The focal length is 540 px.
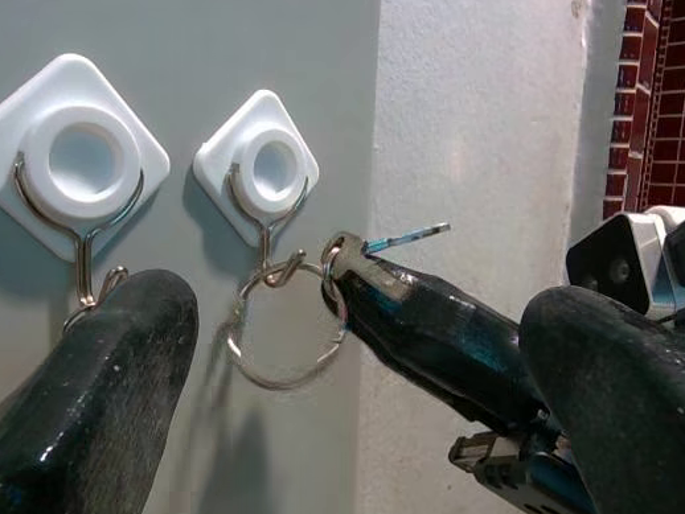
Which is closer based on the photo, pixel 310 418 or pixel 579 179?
pixel 310 418

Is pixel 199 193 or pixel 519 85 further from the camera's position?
pixel 519 85

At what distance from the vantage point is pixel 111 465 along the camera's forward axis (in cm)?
6.4

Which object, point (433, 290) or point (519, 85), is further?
point (519, 85)

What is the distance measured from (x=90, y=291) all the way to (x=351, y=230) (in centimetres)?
11.5

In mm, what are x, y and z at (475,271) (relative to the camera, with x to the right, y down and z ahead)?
(81, 9, 335)

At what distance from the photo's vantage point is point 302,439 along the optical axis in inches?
8.93

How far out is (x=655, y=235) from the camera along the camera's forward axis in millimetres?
195

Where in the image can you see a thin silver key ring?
(282,334)

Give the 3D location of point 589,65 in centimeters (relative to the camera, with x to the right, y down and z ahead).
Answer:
(19.1, -14.9, 42.5)

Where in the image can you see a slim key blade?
[409,235]

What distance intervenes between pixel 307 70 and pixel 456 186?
0.133 m

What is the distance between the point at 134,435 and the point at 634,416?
0.066 m

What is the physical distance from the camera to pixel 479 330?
0.167 m

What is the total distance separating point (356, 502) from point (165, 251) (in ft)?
0.579

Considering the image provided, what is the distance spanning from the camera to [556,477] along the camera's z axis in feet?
0.521

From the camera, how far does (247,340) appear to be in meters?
0.194

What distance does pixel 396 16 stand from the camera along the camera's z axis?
0.786ft

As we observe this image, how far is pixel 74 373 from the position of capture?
63 millimetres
